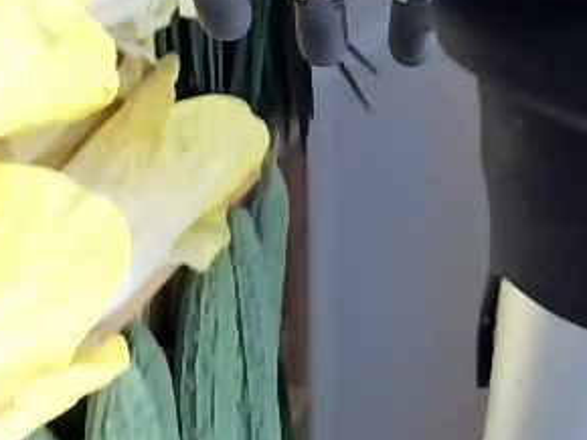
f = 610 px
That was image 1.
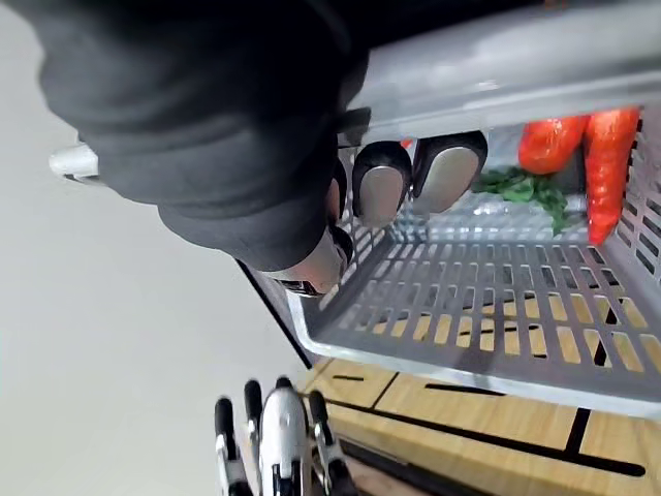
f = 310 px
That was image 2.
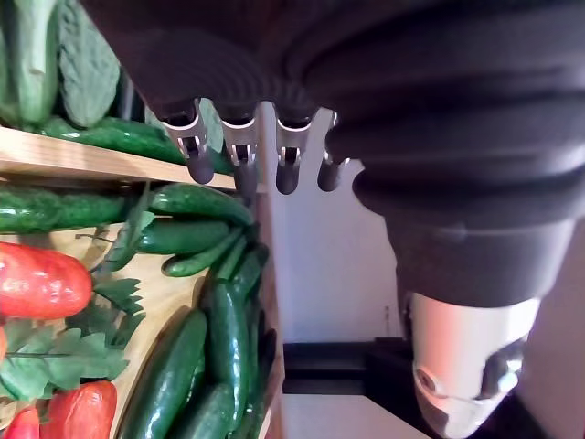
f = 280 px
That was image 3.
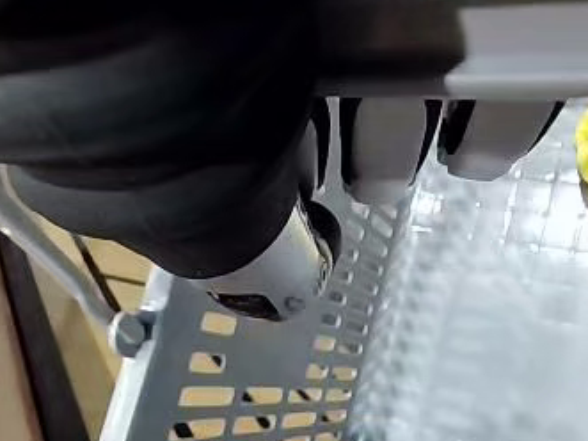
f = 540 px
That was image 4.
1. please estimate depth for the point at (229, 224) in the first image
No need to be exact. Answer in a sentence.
The point at (229, 224) in the first image appears at a camera distance of 22in.
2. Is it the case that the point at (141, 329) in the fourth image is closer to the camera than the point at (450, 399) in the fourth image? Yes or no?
Yes
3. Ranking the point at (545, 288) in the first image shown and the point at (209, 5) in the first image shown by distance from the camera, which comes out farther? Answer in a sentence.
Seen from the camera, of the point at (545, 288) in the first image shown and the point at (209, 5) in the first image shown the further one is the point at (209, 5) in the first image shown.
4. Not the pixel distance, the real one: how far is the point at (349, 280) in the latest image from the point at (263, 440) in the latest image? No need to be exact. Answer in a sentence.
The actual distance between the point at (349, 280) in the latest image and the point at (263, 440) in the latest image is close to 4in.
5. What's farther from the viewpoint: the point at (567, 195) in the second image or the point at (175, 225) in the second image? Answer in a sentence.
Of the point at (567, 195) in the second image and the point at (175, 225) in the second image, the camera is farther from the point at (567, 195) in the second image.
